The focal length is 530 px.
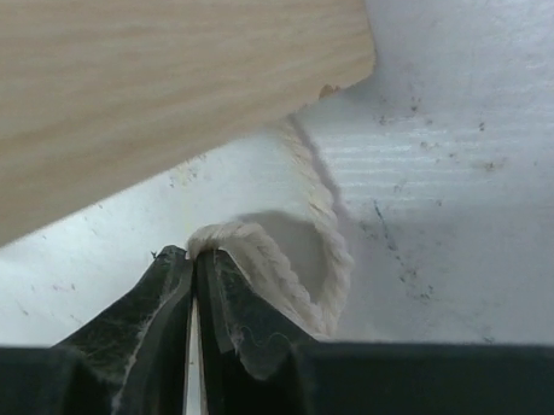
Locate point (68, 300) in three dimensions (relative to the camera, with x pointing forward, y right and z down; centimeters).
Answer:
(23.0, -9.5, 4.3)

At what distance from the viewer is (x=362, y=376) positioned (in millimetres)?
34

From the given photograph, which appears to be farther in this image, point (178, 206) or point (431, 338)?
point (178, 206)

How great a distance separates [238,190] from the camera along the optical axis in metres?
0.157

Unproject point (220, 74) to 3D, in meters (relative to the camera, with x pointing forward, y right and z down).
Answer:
(0.081, -0.009, -0.021)

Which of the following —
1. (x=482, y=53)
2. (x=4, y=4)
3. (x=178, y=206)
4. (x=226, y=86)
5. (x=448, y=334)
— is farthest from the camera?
(x=178, y=206)

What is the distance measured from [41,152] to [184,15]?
0.101ft

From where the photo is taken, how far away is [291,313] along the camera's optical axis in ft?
0.507

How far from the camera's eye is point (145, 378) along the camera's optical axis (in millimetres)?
67

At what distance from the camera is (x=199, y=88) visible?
0.253ft

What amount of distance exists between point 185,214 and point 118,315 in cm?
8.3

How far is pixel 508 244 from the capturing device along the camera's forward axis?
0.123m

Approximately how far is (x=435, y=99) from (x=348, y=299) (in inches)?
2.36

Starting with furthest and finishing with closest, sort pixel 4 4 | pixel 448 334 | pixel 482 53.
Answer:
pixel 448 334 > pixel 482 53 > pixel 4 4

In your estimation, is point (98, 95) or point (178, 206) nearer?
point (98, 95)

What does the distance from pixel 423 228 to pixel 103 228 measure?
0.121 meters

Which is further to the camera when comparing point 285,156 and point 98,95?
point 285,156

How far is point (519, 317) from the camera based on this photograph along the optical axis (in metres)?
0.128

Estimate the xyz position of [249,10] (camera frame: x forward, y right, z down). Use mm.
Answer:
(86, -5, -33)

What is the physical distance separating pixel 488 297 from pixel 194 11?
0.095m

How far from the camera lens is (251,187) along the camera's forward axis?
153 mm

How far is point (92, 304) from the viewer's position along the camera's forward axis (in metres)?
0.220
